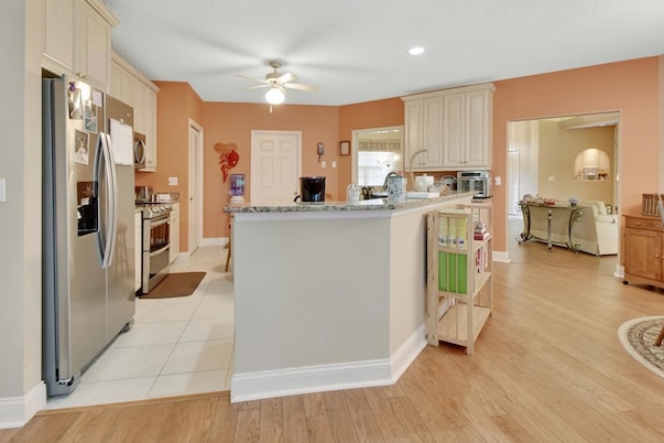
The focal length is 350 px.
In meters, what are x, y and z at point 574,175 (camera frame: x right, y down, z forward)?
(6.46, -1.22, 9.32)

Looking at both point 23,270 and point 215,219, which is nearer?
point 23,270

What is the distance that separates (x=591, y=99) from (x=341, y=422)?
4915 millimetres

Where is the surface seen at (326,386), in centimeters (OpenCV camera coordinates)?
(-3, 88, 190)

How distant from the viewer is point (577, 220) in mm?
5886

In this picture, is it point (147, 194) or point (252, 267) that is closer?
point (252, 267)

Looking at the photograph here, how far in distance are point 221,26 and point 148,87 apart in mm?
2003

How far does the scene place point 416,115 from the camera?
18.3ft

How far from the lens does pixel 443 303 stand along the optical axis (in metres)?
2.82

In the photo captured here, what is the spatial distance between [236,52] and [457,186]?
3.54m

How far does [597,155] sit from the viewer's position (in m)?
8.99

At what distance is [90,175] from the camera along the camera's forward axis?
2022 mm

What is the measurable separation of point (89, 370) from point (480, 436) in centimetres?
218

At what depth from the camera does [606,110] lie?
14.2ft

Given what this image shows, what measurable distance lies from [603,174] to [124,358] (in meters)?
10.7

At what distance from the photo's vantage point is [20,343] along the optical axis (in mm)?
1670

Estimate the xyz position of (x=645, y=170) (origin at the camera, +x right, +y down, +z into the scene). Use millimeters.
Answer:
(3719, -605, 4121)

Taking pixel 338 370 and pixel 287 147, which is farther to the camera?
pixel 287 147

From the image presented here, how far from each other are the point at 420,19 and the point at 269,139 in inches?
154

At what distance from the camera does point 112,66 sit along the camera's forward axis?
3.88 metres

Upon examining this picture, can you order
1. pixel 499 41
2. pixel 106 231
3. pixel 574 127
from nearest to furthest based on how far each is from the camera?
pixel 106 231, pixel 499 41, pixel 574 127

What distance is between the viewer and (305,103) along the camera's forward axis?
6491mm

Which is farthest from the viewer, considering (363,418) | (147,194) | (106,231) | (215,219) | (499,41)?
(215,219)
